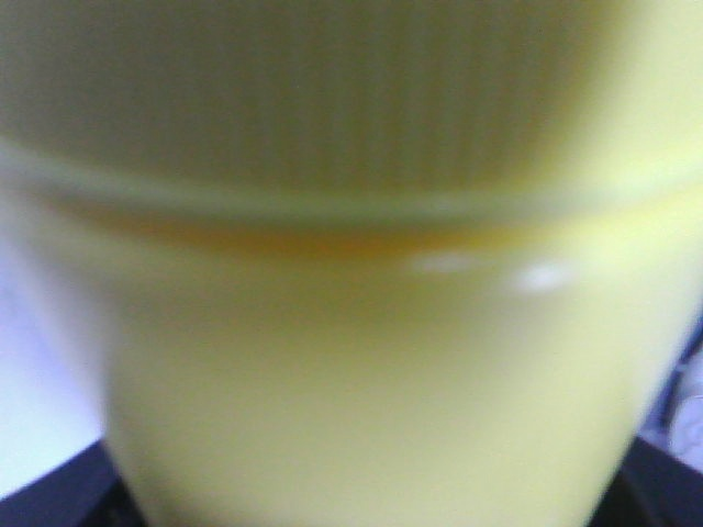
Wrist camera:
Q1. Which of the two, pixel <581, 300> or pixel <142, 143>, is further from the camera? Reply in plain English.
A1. I think pixel <581, 300>.

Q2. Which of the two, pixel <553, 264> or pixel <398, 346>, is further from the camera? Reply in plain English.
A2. I think pixel <553, 264>.

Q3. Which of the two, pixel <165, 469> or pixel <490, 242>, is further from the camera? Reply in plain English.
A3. I think pixel <490, 242>.

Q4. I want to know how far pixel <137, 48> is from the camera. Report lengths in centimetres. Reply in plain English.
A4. 8.0 cm from the camera.

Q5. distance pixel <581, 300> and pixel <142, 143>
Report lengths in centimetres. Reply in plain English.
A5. ~10.5 cm

